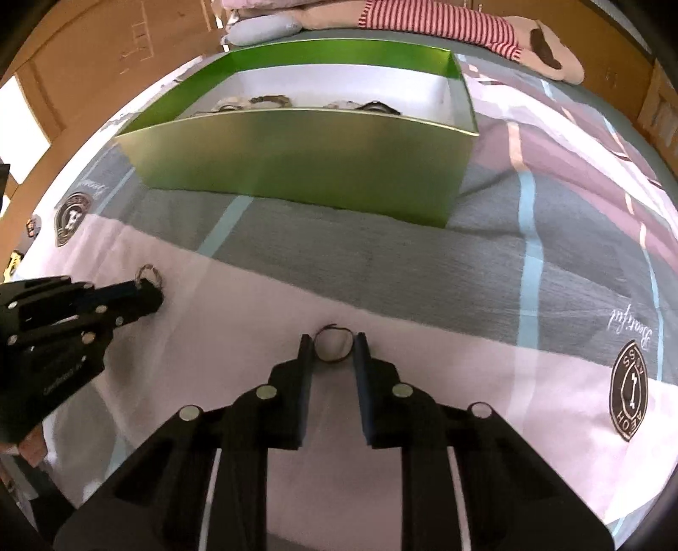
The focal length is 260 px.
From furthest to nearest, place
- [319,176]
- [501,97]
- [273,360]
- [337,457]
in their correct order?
[501,97] → [319,176] → [273,360] → [337,457]

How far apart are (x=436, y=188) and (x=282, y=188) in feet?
0.320

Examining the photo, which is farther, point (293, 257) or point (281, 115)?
point (293, 257)

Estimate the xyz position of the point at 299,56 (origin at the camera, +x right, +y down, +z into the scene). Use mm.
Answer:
(-42, -263, 228)

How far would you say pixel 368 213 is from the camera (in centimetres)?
16.2

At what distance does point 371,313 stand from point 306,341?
0.038m

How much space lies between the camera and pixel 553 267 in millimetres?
132

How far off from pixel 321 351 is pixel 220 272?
81 millimetres

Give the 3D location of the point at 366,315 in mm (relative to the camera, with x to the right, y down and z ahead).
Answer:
(16, 20, 133)

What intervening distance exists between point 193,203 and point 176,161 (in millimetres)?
39

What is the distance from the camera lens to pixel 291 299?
0.140 meters

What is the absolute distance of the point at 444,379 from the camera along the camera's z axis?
0.371ft

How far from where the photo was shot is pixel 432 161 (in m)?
0.113

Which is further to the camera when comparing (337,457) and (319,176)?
(319,176)

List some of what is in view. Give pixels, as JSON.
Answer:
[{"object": "thin dark ring", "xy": [333, 343]}]

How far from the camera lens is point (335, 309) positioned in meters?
0.136

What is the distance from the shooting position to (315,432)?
0.350 feet

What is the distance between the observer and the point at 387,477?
0.093m
